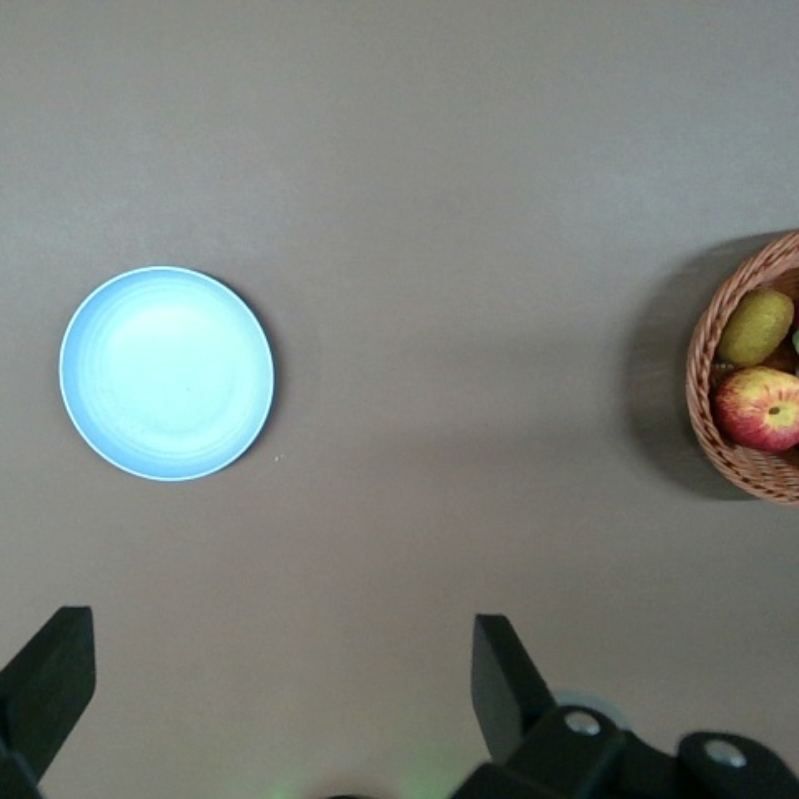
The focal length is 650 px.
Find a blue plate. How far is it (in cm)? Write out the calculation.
Position in the image: (165, 357)
Endpoints: (60, 373), (273, 373)
Span in the image = 273 - 60 = 213 px
Physical span ≈ 19.9 cm
Depth = focal length * physical span / span in the image = 650 * 19.9 / 213 = 60.7 cm
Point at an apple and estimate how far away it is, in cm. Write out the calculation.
Position in the image: (764, 406)
Endpoints: (752, 446), (775, 370)
Span in the image = sqrt((775 - 752)^2 + (446 - 370)^2) = 79 px
Physical span ≈ 6.6 cm
Depth = focal length * physical span / span in the image = 650 * 6.6 / 79 = 54.3 cm
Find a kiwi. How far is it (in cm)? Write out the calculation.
Position in the image: (761, 320)
Endpoints: (738, 366), (775, 291)
Span in the image = sqrt((775 - 738)^2 + (366 - 291)^2) = 84 px
Physical span ≈ 6.7 cm
Depth = focal length * physical span / span in the image = 650 * 6.7 / 84 = 51.8 cm
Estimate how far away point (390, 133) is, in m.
0.573
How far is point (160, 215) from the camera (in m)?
0.590
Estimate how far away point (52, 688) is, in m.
0.128
